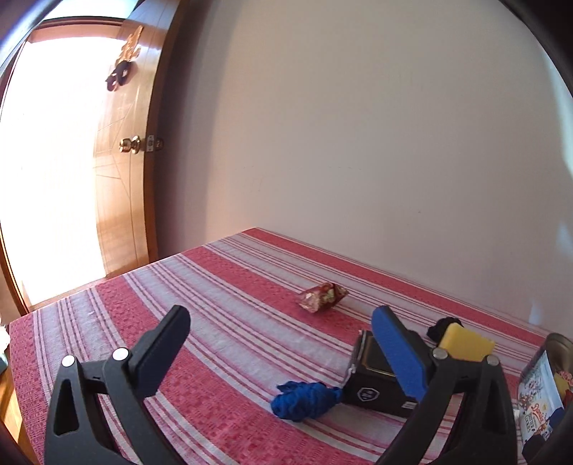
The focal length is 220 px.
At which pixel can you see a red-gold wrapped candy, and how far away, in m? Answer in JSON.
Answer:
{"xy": [322, 297], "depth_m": 0.265}

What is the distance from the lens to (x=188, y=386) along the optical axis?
149 millimetres

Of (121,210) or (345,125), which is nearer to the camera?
(345,125)

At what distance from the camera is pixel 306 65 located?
401 millimetres

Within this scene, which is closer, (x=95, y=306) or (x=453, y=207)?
(x=95, y=306)

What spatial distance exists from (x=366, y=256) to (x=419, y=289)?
5.63 inches

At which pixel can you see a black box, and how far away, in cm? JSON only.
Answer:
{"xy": [376, 386], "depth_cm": 13.4}

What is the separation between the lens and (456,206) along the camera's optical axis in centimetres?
33.4

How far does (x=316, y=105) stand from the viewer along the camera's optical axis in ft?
1.408

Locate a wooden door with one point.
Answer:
[122,179]

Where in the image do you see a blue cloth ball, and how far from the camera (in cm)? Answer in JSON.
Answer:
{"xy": [304, 401], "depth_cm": 13.2}

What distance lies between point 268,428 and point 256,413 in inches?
0.65

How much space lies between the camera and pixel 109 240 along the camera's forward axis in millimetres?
918

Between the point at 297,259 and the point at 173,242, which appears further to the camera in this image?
the point at 173,242

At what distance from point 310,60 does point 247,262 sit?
0.505m

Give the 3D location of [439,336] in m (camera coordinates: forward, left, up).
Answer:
(0.212, -0.201, -0.112)

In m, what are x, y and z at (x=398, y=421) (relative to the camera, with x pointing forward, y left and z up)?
(0.128, -0.102, -0.151)

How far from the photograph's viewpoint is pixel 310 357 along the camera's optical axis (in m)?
0.203

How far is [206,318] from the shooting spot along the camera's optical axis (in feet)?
0.772

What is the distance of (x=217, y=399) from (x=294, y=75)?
0.631 m

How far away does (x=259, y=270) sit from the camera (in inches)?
14.03
